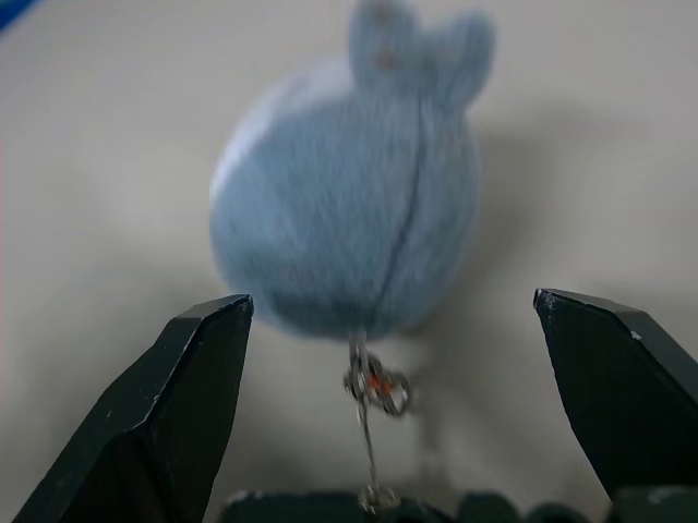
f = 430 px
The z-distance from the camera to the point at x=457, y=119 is 106 millimeters.
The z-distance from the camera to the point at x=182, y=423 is 65 millimeters.
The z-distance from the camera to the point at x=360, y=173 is 100 millimeters.
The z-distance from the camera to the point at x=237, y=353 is 91 millimeters.
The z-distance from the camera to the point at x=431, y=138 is 100 millimeters.
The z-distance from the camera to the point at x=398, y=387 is 127 millimeters.
